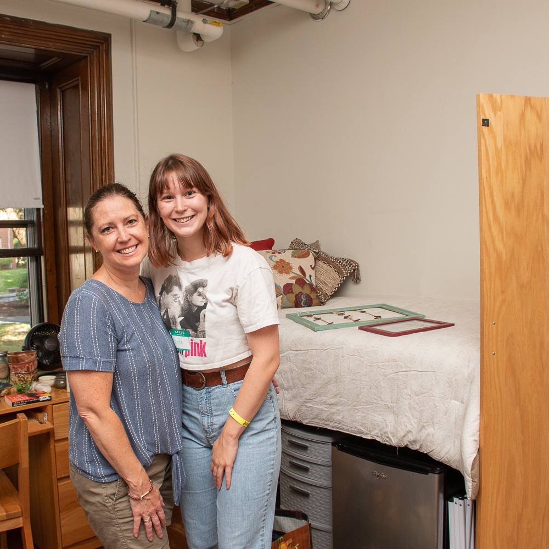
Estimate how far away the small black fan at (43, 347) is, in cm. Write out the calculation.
Opposite edges: (43, 322), (43, 370)
Actual size: about 25.2 cm
Size in the image = 370 - 322 = 48 px
Focal length: about 580 px
Distance = focal length * actual size / size in the image = 580 * 25.2 / 48 = 304.5 cm
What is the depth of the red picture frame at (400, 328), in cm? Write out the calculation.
Opposite edges: (358, 327), (454, 324)
Actual size: about 37.2 cm
Size in the image = sqrt((454 - 358)^2 + (327 - 324)^2) = 96 px
Distance = focal length * actual size / size in the image = 580 * 37.2 / 96 = 224.8 cm
